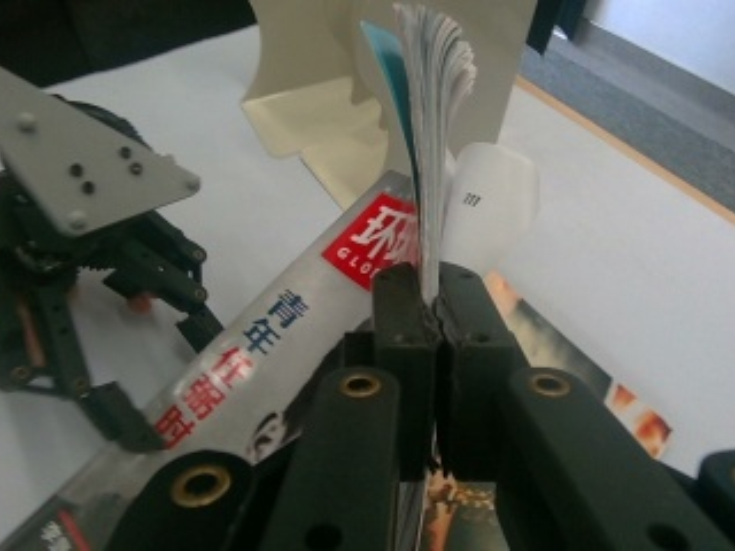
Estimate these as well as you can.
pixel [483, 379] z distance from camera (millimetres): 76
pixel [655, 154]–pixel [616, 40] distance (millimetres): 511
lens-to-pixel [331, 51] distance (millimetres): 453
depth order pixel [616, 40] vs pixel [152, 242] - farther: pixel [616, 40]
camera depth of pixel [681, 421] (millimetres): 276
pixel [720, 437] range from camera (millimetres): 271
